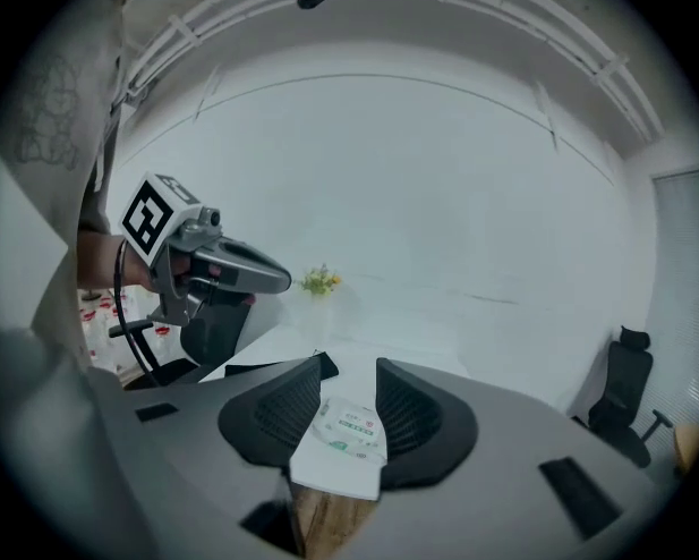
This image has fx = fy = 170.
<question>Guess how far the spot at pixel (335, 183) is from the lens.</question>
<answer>672 millimeters.</answer>
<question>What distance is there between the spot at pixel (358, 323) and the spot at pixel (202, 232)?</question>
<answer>685 millimeters.</answer>
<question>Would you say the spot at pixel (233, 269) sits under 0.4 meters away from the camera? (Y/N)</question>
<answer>Y.</answer>
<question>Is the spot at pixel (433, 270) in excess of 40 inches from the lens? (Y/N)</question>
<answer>N.</answer>
